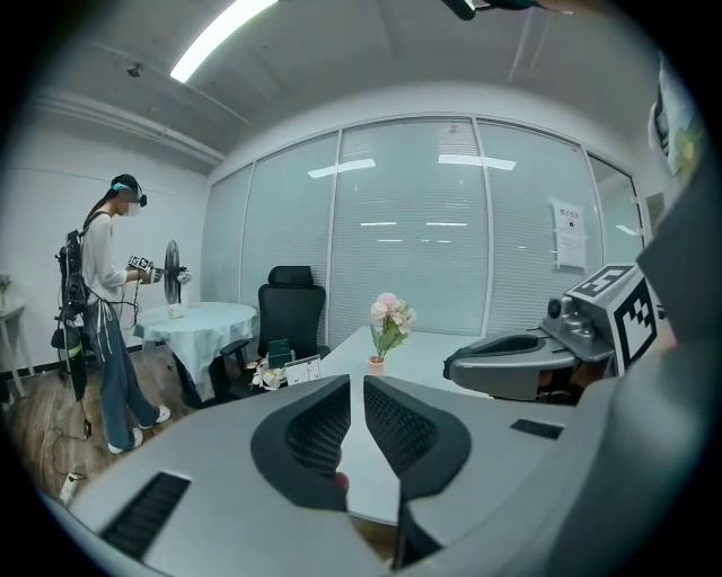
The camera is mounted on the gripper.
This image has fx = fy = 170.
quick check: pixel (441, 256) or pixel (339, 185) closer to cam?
Pixel (441, 256).
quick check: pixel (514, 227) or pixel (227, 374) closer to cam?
Pixel (514, 227).
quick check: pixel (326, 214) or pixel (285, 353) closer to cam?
Pixel (285, 353).
